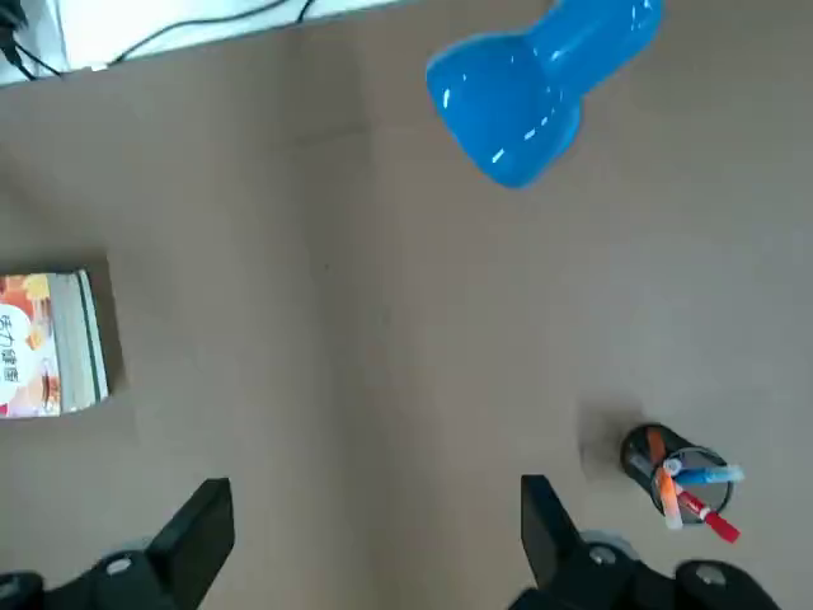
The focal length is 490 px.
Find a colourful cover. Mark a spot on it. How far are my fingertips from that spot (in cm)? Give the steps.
Where the fingertips would meet: pixel (381, 479), depth ~ 15.6 cm
Colourful cover: pixel (29, 367), depth ~ 59.0 cm
Ahead = object depth - fingertip depth = 59.0 - 15.6 = 43.4 cm
Right of the fingertips ~ -44.9 cm
Down from the fingertips ~ 1.9 cm
Straight-line distance = sqrt(ahead**2 + right**2 + down**2) = sqrt(43.4**2 + (-44.9)**2 + 1.9**2) = 62.5 cm
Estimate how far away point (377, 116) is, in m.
0.61
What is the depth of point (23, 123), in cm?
62.9
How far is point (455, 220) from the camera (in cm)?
61.8
